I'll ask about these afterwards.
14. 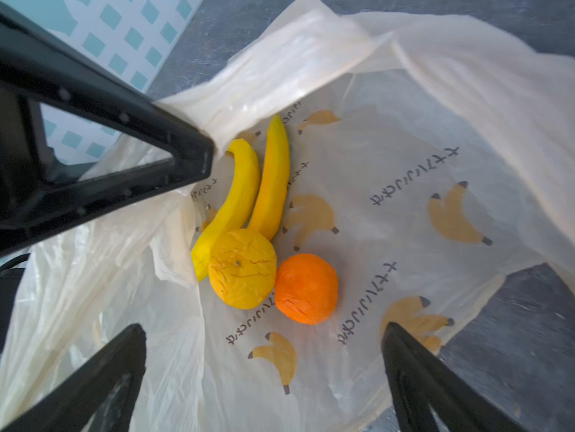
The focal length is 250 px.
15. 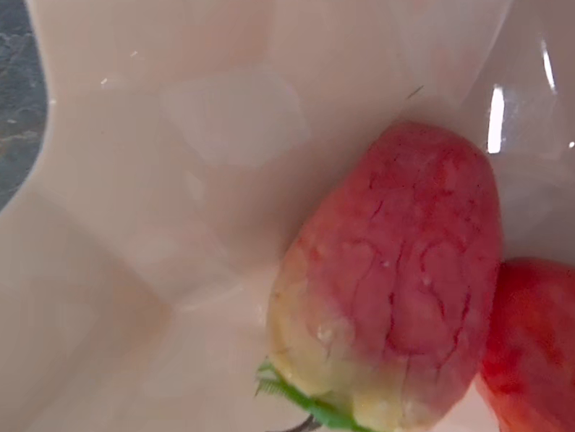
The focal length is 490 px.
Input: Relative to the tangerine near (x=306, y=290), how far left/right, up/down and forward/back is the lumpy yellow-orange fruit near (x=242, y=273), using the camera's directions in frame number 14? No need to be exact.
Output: Left 57 millimetres, up 14 millimetres, back 4 millimetres
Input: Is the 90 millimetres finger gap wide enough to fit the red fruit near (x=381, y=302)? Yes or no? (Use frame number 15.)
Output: Yes
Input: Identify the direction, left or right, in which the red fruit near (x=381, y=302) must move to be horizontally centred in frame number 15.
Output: Left
